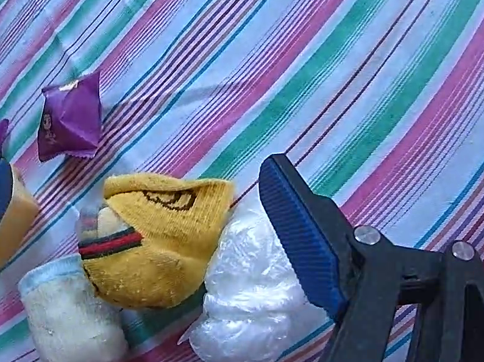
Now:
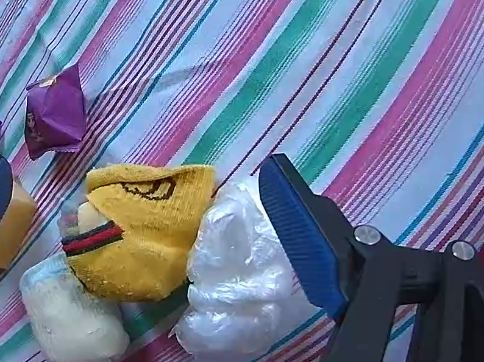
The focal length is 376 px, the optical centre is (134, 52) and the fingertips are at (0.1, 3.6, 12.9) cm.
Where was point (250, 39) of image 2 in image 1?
[275, 65]
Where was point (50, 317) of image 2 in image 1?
[52, 319]
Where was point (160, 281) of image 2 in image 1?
[174, 289]
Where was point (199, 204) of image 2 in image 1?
[218, 216]
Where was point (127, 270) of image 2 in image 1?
[143, 276]
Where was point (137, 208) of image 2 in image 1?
[158, 217]
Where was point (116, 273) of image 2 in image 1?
[132, 278]
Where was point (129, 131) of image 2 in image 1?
[146, 142]
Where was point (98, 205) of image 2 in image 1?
[118, 211]
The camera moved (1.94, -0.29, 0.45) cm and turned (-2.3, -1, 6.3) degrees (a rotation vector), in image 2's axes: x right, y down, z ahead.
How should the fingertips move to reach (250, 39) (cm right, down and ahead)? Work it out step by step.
In image 1: (275, 65)
Lens distortion: too large to triangulate
Depth by eye ≈ 18.1 cm
Right of the camera ≈ 5.8 cm
Down from the camera ≈ -0.7 cm
From the fingertips = (right, down, depth) − fingertips = (5.8, -0.7, 18.1) − (0.1, 3.6, 12.9) = (5.7, -4.3, 5.2) cm
Would the fingertips close on that exact spot? no
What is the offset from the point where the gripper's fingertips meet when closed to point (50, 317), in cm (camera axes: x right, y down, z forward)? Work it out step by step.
In image 1: (52, 319)
Lens distortion: too large to triangulate
Depth by eye ≈ 15.3 cm
Right of the camera ≈ -4.3 cm
Down from the camera ≈ 13.5 cm
From the fingertips = (right, down, depth) − fingertips = (-4.3, 13.5, 15.3) − (0.1, 3.6, 12.9) = (-4.4, 9.9, 2.4) cm
Would the fingertips close on that exact spot? no
